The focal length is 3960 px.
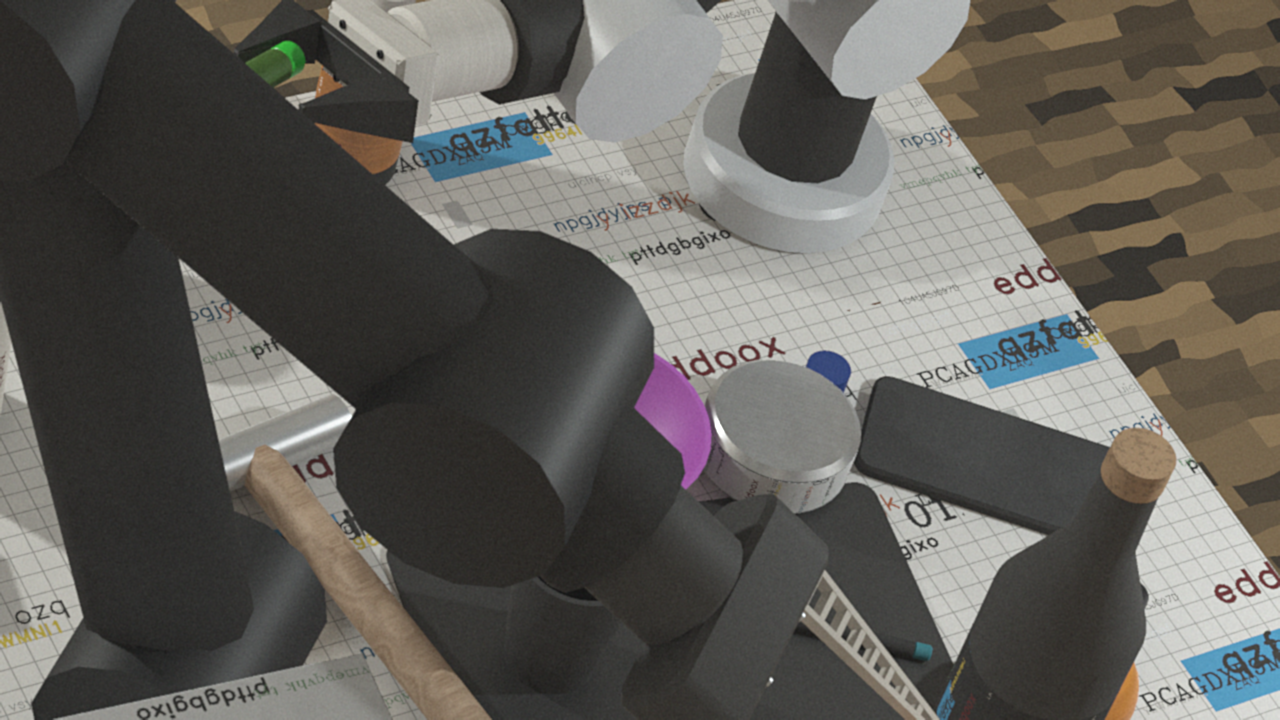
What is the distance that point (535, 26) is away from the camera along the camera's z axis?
78.68 inches

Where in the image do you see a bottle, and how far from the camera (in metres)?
(1066,604), 1.811 metres

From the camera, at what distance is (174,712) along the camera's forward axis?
1.548 metres

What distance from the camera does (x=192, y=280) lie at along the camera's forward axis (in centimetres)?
212.2

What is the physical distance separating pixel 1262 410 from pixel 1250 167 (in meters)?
0.292

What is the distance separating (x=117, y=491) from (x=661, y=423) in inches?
20.39

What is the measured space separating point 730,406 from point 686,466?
44mm

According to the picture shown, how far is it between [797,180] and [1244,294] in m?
1.262

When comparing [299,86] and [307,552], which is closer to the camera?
[307,552]

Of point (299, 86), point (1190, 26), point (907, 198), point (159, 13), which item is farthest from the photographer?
point (1190, 26)

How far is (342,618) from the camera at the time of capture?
199.3 centimetres

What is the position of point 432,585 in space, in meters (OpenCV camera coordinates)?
(-0.106, 0.115, 2.017)

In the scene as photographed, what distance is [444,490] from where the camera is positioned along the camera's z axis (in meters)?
1.520

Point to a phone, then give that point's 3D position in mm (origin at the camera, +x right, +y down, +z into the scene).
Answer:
(975, 456), at (182, 52, 2151)

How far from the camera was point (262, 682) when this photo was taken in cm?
156.7

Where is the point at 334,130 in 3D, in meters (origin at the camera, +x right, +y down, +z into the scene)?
(-0.167, -0.125, 2.160)

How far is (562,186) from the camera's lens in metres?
2.230

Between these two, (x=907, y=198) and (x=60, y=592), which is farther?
(x=907, y=198)

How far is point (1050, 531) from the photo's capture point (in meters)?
2.131
